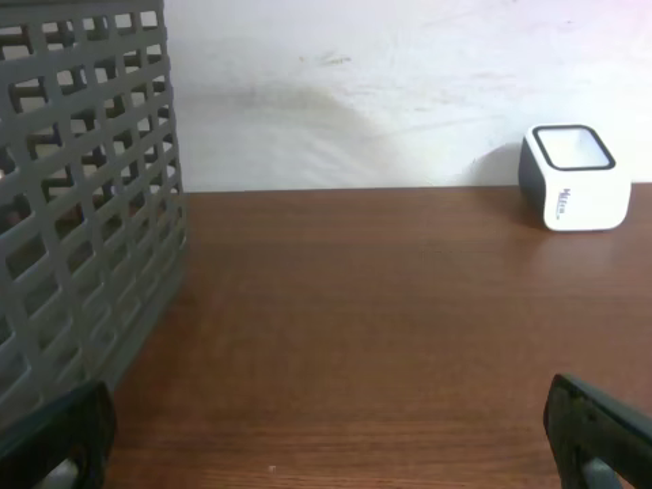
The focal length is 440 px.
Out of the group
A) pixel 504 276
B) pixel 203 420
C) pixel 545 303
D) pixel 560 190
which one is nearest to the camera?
pixel 203 420

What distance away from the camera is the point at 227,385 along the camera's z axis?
324mm

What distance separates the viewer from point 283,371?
333mm

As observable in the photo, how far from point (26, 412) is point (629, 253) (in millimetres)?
520

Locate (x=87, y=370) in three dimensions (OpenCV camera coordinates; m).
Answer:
(-0.149, 0.079, 0.277)

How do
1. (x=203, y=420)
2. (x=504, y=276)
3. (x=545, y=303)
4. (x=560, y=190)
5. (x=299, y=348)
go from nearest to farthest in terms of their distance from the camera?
(x=203, y=420), (x=299, y=348), (x=545, y=303), (x=504, y=276), (x=560, y=190)

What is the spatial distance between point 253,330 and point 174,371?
0.07 meters

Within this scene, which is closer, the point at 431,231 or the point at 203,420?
the point at 203,420

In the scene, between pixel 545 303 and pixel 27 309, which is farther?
pixel 545 303

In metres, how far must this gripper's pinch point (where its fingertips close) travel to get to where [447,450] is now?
0.21

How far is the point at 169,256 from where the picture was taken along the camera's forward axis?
0.39 metres

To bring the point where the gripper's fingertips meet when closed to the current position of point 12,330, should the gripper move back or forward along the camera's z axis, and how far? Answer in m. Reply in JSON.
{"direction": "forward", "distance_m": 0.117}

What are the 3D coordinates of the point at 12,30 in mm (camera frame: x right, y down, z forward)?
(-146, -100, 206)

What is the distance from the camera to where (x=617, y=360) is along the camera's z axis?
321 millimetres

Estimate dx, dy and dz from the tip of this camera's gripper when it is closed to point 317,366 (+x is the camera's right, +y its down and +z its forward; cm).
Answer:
(-0.7, 5.8, 24.0)

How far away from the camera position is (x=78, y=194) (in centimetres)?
25.0

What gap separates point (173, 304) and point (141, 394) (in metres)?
0.11

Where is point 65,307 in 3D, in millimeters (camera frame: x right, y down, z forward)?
(-147, 36, 249)

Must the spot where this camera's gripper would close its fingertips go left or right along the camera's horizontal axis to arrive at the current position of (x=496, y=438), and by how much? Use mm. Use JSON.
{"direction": "right", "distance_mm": 107}

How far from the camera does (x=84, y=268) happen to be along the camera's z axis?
263mm

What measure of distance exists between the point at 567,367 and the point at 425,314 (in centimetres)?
11.4

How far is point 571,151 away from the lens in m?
0.50

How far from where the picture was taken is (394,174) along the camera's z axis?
2.026 ft

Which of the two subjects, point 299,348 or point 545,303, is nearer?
point 299,348

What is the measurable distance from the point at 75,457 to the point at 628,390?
34.0 cm

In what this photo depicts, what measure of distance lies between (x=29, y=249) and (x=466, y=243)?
0.40 m

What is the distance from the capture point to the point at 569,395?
0.09m
